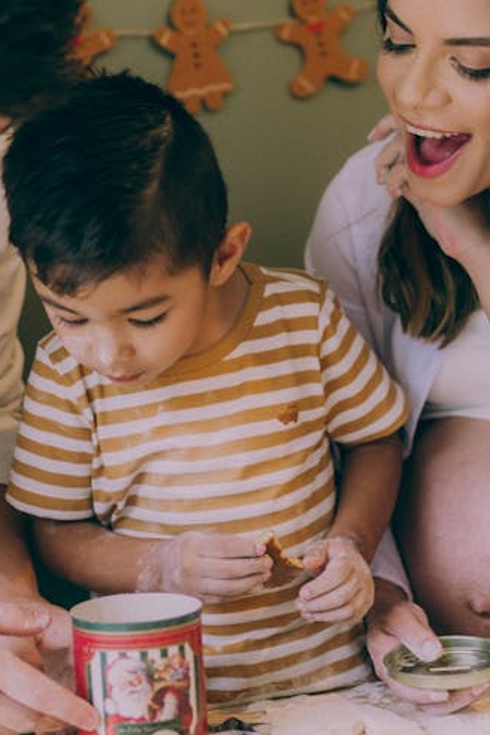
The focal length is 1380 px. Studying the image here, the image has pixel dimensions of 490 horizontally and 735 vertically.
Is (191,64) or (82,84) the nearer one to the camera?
(82,84)

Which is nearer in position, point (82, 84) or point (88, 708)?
point (88, 708)

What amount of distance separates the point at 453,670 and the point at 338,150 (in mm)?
894

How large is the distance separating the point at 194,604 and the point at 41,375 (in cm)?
42

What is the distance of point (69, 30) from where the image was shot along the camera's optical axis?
1045mm

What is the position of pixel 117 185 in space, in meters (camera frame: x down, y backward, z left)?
(-0.17, -1.30, 0.12)

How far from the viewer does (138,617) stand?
1.20 m

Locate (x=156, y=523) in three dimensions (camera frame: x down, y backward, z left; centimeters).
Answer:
(17, -151, 10)

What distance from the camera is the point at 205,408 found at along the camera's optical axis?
1.51 metres

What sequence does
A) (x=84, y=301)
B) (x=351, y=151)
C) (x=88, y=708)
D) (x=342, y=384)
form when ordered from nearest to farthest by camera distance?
1. (x=88, y=708)
2. (x=84, y=301)
3. (x=342, y=384)
4. (x=351, y=151)

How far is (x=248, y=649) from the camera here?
152 cm

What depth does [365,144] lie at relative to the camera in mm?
1994

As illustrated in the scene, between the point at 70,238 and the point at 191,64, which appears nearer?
the point at 70,238

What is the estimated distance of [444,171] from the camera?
5.02 ft

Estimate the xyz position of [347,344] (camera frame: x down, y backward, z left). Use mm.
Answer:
(-26, -1602, -117)

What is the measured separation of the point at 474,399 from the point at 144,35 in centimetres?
63

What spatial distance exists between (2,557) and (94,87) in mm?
504

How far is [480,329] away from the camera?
5.55ft

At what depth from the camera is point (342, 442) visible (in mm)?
1623

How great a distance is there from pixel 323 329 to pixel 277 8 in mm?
551

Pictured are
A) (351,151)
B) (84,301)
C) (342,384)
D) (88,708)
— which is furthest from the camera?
(351,151)

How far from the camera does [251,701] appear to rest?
1436mm

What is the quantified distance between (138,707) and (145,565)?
334 millimetres
